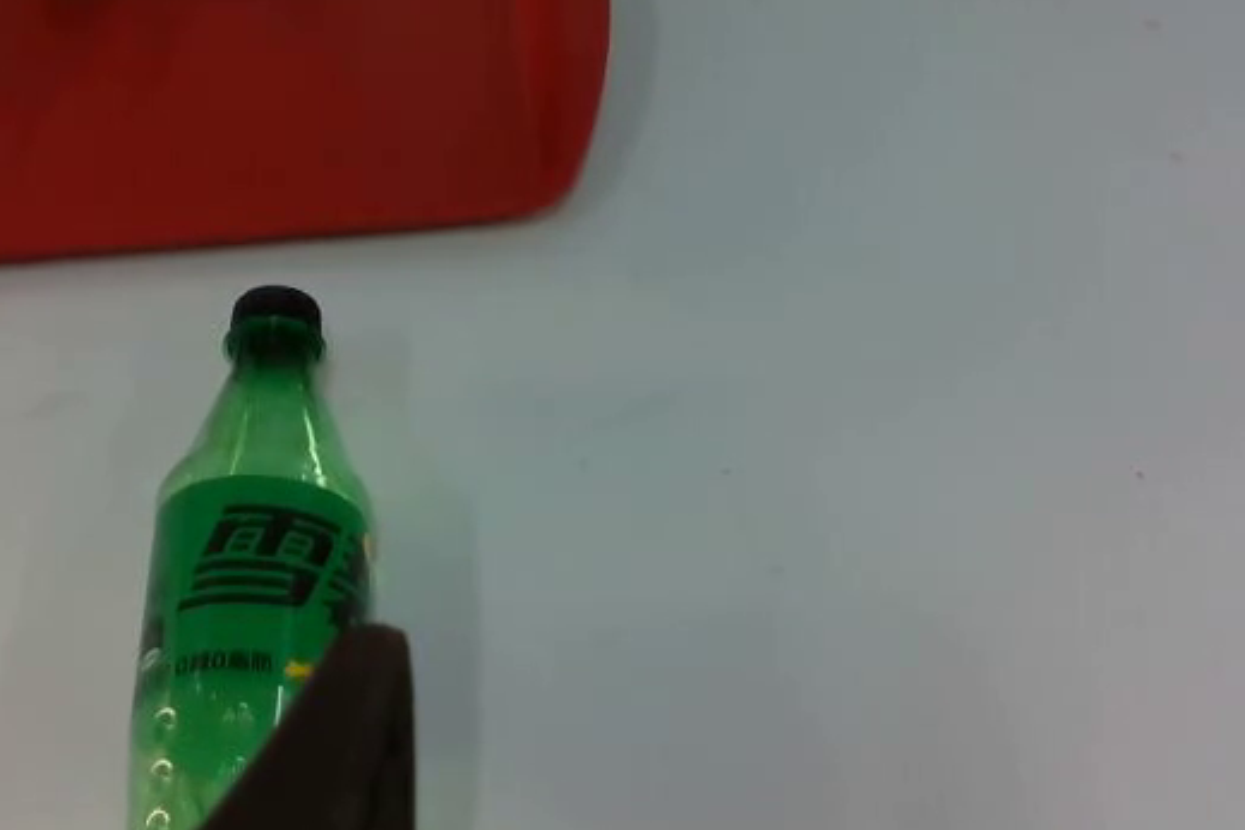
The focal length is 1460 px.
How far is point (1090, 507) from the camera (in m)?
0.442
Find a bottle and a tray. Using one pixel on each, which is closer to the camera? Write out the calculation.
Bottle: at (262, 548), depth: about 37.8 cm
Tray: at (358, 32), depth: about 59.6 cm
Comparison: 37.8 < 59.6
Closer: bottle
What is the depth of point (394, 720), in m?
0.098
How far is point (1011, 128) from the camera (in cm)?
54.6
